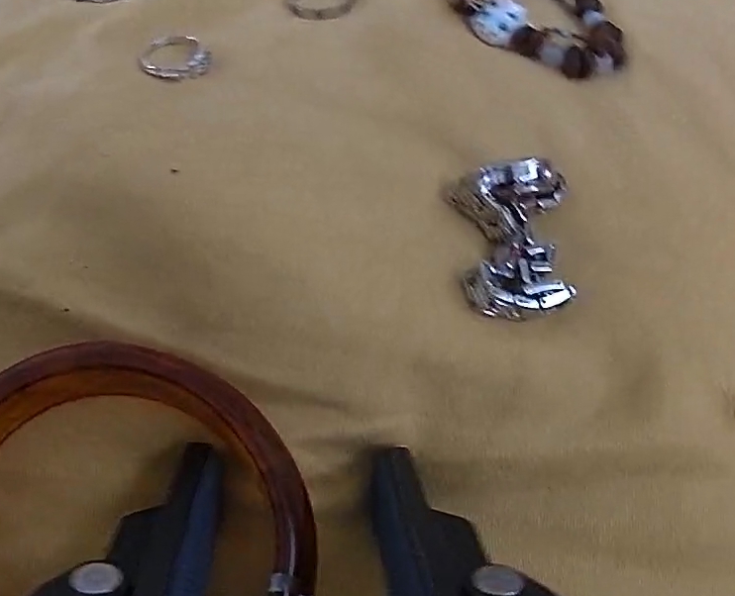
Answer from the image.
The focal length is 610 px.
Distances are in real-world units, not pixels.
need distance the spot at pixel (x=177, y=546) to the spot at pixel (x=118, y=13)
Tell me briefly. Answer: Approximately 16.4 centimeters.
I want to know how far the spot at pixel (x=177, y=546) is from the camera. Tell me briefly. Answer: Roughly 7.8 centimeters.
Quick one: depth of the spot at pixel (x=111, y=430)? Tell me briefly. Answer: The spot at pixel (x=111, y=430) sits about 10.3 centimeters away.
